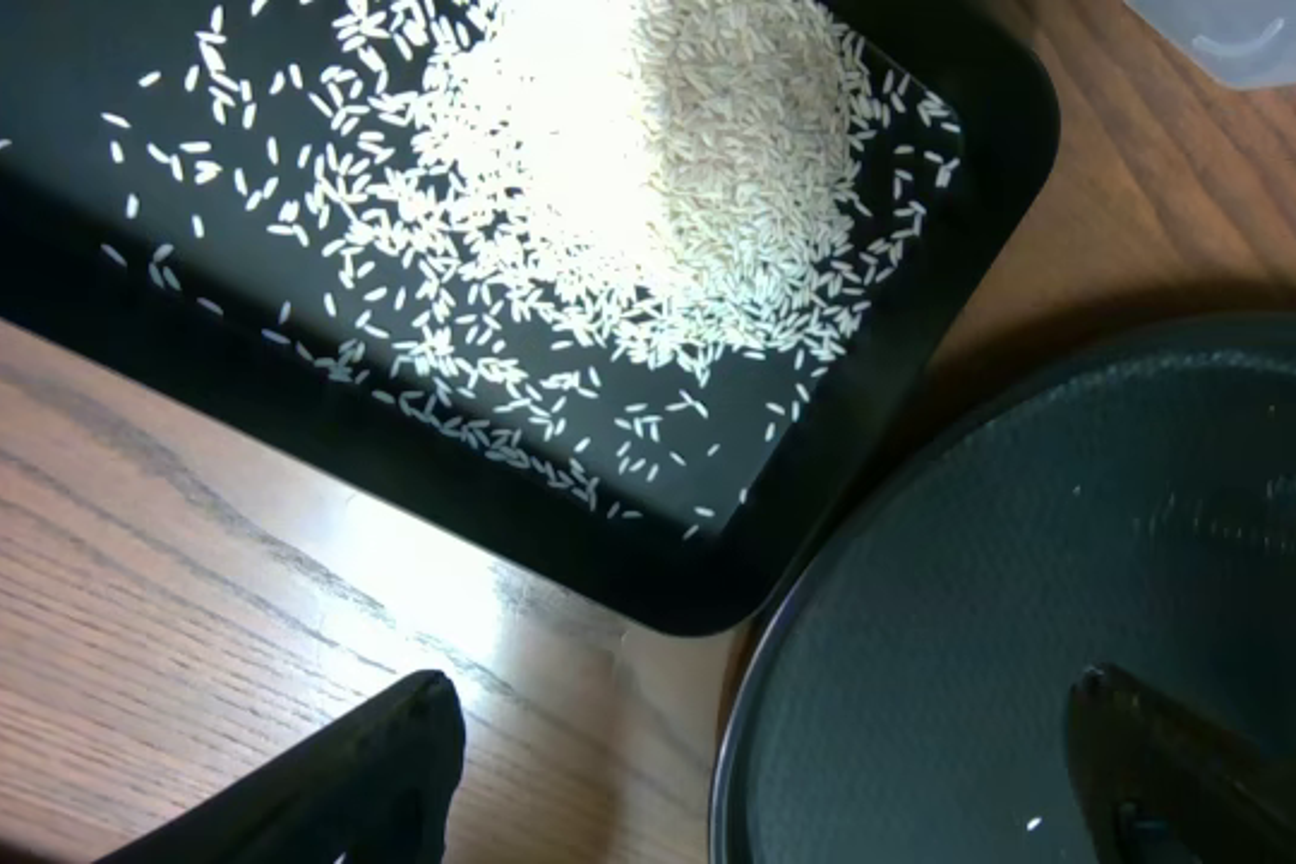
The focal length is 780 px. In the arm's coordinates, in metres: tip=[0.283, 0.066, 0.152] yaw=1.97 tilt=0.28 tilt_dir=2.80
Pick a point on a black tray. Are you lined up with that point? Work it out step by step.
Black tray: pixel (75, 49)
Going straight down, the gripper lands at: (667, 415)
Gap right in the picture: about -0.148 m
Gap up in the picture: about 0.102 m
Picture right, in the arm's axes = (cos(yaw), sin(yaw)) = (cos(1.97), sin(1.97)) = (-0.389, 0.921)
Picture up, in the arm's axes = (-sin(yaw), cos(yaw)) = (-0.921, -0.389)
Move = gap right * picture right + gap up * picture up = -0.148 * (-0.389, 0.921) + 0.102 * (-0.921, -0.389) = (-0.036, -0.176) m
New position = tip + move = (0.283, 0.066) + (-0.036, -0.176) = (0.247, -0.110) m
Distance to move = sqrt((-0.036)^2 + (-0.176)^2) = 0.180 m
Lined up (within 0.02 m)? 0.180 >= 0.02, so no
